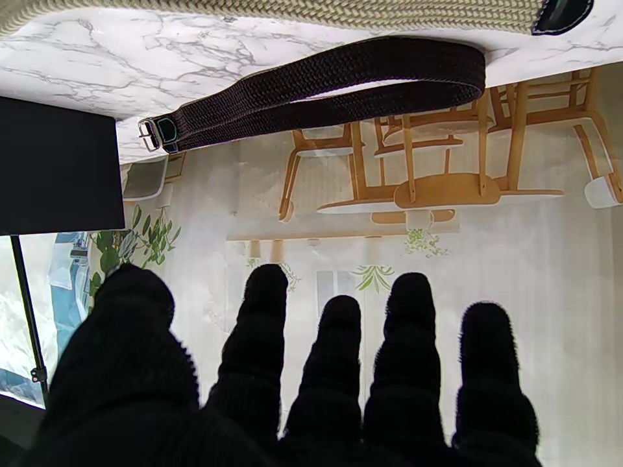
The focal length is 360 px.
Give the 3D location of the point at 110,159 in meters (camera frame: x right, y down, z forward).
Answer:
(-0.262, -0.097, 0.468)

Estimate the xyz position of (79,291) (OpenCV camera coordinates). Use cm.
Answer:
(-76.5, 19.2, 116.4)

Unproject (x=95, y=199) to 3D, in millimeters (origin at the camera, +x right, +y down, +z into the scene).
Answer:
(-274, -43, 453)

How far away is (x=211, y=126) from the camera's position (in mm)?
427

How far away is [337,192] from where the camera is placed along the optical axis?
71.3 cm

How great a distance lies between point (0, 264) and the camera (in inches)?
55.73

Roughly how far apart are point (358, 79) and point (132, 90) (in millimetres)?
242

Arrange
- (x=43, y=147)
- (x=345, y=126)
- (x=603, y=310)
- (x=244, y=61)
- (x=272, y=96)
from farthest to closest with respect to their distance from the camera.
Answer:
(x=345, y=126) > (x=603, y=310) > (x=43, y=147) > (x=272, y=96) > (x=244, y=61)

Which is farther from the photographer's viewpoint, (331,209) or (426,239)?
(331,209)

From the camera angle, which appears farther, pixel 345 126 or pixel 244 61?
pixel 345 126

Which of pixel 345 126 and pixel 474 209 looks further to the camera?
pixel 345 126

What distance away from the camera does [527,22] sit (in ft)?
0.791

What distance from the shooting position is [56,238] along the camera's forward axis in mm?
1231

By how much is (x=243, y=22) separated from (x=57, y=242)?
1287 millimetres

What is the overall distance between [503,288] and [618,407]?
23.9 centimetres

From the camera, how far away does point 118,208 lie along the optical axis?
0.474 m

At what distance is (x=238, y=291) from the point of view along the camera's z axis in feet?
2.590

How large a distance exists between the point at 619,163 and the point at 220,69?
61.4cm

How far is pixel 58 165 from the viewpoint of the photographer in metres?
0.421

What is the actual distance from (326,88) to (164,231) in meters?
0.724

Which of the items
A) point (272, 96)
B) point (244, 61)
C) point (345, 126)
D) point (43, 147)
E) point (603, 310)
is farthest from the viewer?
point (345, 126)

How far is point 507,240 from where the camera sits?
23.66 inches

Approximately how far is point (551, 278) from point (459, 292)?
14.3 centimetres
